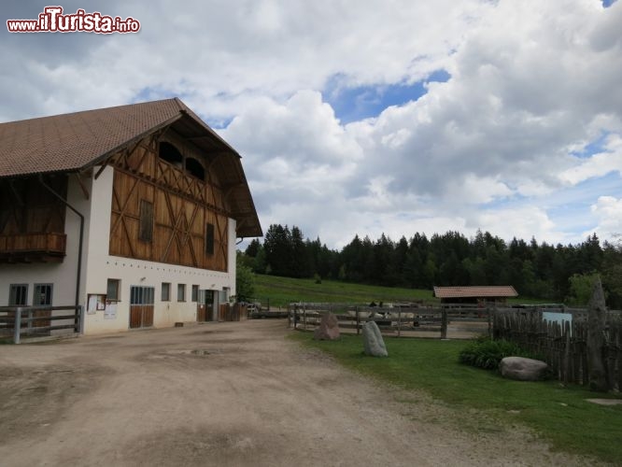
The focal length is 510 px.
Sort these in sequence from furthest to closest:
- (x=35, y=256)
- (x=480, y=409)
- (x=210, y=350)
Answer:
(x=35, y=256) → (x=210, y=350) → (x=480, y=409)

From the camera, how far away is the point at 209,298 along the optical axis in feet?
116

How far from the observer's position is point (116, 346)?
17547mm

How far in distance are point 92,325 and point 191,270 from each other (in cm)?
983

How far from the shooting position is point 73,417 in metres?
7.48

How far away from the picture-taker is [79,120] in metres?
29.7

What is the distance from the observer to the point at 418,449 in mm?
6090

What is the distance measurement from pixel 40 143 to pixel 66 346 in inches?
512

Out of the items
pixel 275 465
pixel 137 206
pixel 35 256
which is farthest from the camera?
pixel 137 206

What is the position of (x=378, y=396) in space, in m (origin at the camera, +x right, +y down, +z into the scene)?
(1.23, 2.96, 9.21)

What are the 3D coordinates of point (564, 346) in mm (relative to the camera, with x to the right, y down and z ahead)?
(5382, 2389, 10758)

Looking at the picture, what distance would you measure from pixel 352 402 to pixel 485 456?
318 cm

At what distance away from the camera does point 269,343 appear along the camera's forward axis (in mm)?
17875

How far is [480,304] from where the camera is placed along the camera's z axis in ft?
130

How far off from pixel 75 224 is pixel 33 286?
3380mm

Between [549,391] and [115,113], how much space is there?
2782 centimetres

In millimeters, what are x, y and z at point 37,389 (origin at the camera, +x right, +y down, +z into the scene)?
(-5133, 2940, 9523)

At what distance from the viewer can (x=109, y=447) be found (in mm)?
6055

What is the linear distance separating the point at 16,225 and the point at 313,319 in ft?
48.2

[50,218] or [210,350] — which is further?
[50,218]

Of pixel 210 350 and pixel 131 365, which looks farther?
pixel 210 350

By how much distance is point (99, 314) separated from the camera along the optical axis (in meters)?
23.0
